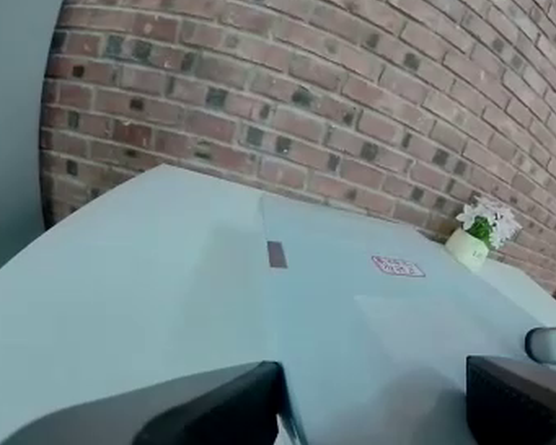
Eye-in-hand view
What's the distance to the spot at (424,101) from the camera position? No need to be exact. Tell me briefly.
Looks like 0.48 m.

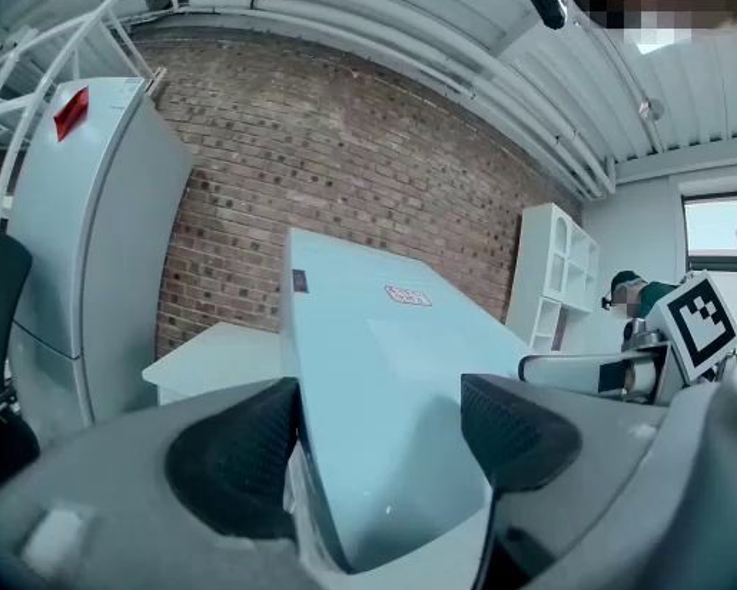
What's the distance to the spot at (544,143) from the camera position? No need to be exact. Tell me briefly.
Looks like 1.23 m.

